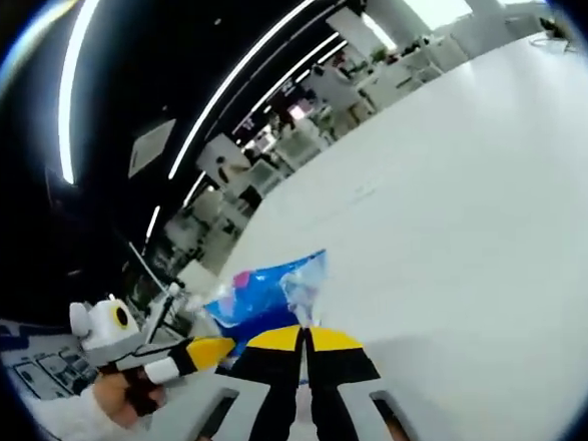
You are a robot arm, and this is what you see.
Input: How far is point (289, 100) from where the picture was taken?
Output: Roughly 289.3 centimetres.
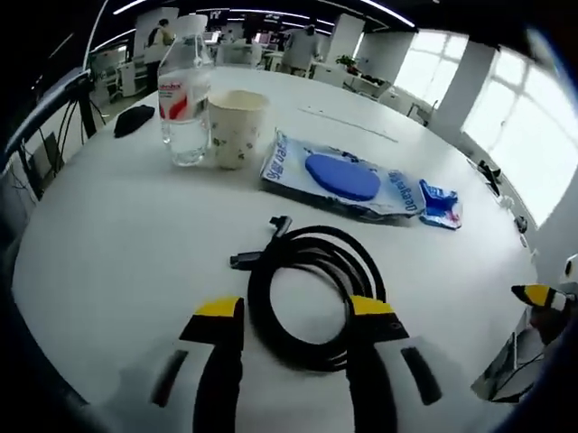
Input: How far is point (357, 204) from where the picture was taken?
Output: Roughly 20.9 centimetres.
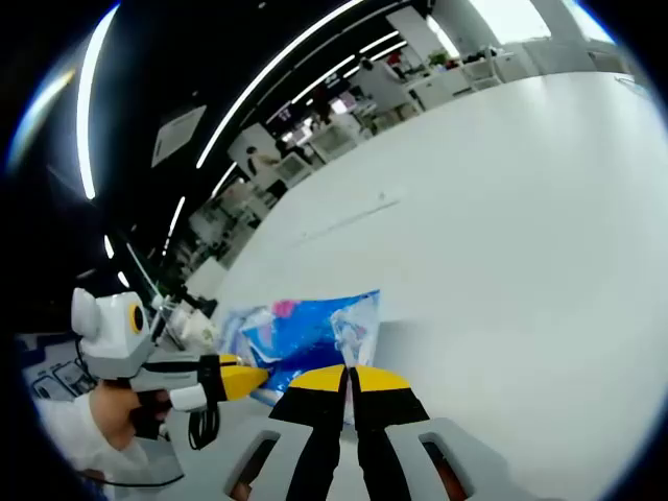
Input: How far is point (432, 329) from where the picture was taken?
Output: Roughly 16.2 centimetres.
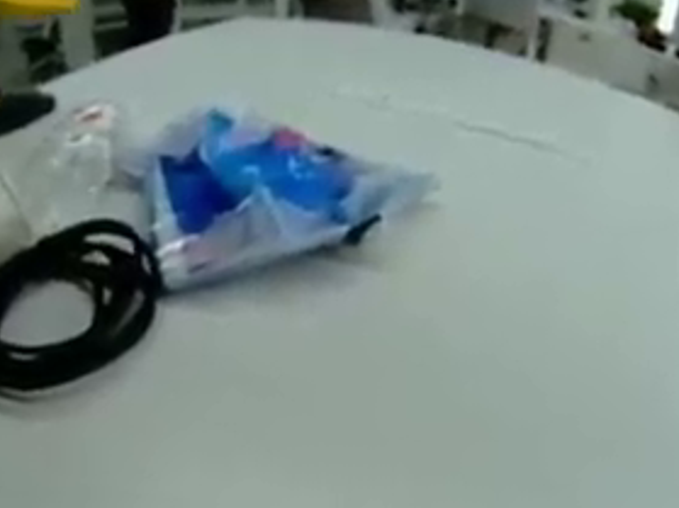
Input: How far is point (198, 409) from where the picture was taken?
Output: Roughly 20.0 centimetres.
